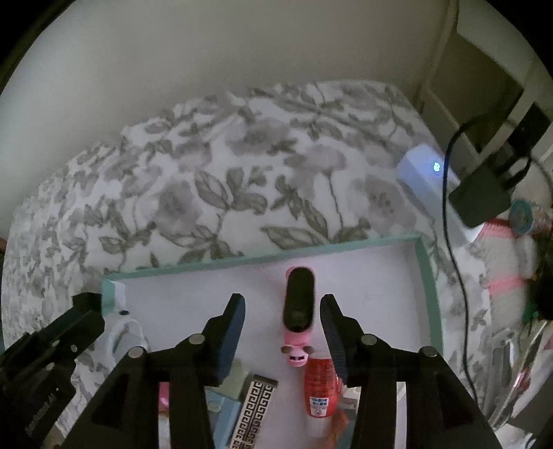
Question: What's the distance from my viewpoint to point (312, 229), in cm?
Answer: Around 18.6 cm.

Question: What's the range from the camera to point (108, 201), in cm?
Answer: About 21.5 cm from the camera.

Question: Depth-wise, point (378, 87) or point (235, 407): which comes first?
Answer: Point (235, 407) is nearer.

Question: Do you think point (168, 290) or point (155, 140) is closer to the camera?
Answer: Point (168, 290) is closer to the camera.

Question: the depth at point (310, 360), in cm?
Answer: Somewhere near 13.5 cm.

Question: Measure point (168, 290) to point (378, 87), straight line. Answer in cm.
Answer: My estimate is 41.1 cm.

